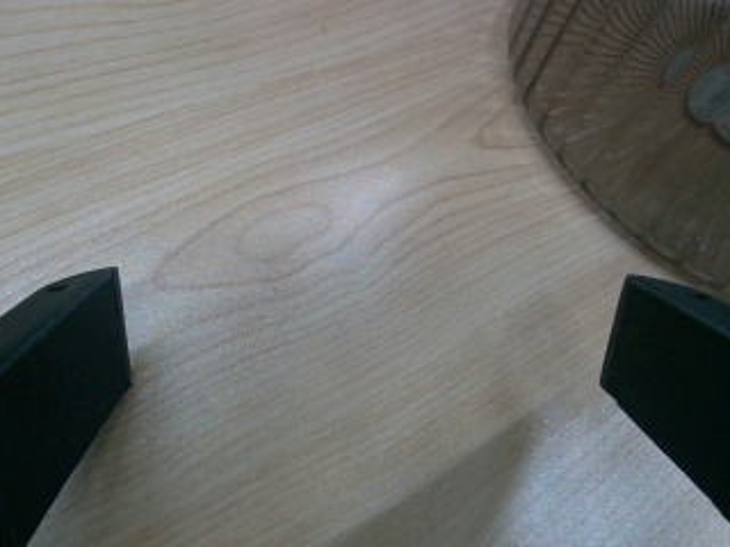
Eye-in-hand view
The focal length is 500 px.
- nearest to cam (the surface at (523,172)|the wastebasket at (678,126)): The wastebasket at (678,126)
